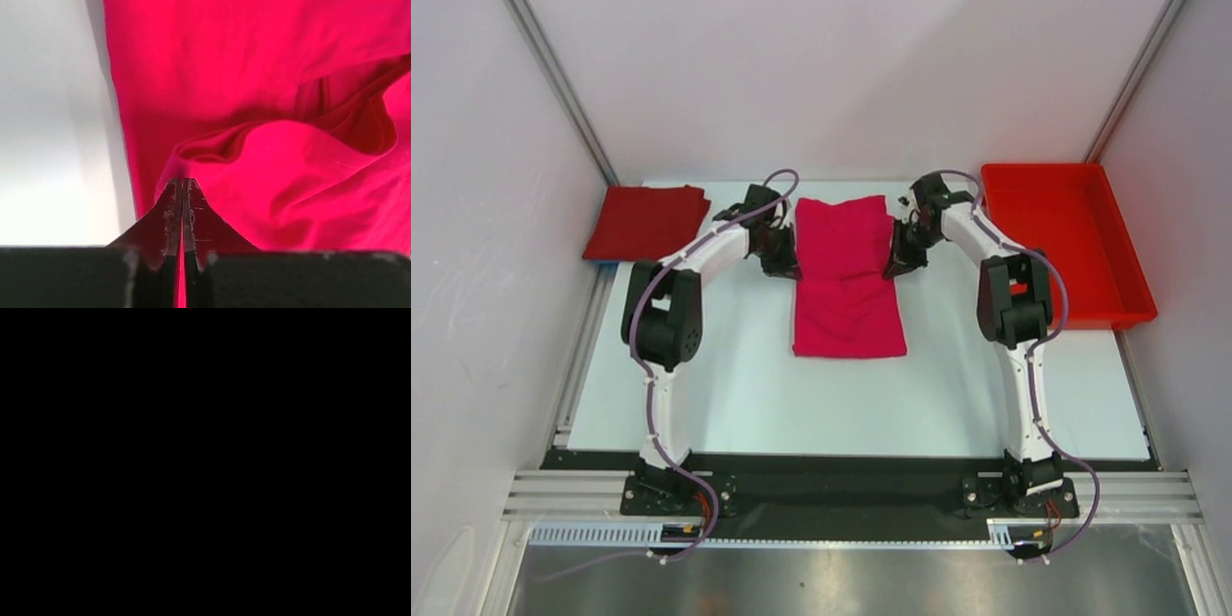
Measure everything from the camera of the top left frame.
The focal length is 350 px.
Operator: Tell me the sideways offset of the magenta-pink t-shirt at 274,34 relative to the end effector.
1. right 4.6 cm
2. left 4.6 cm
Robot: 1
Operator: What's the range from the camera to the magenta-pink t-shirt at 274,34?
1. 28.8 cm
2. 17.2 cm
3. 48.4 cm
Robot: 2
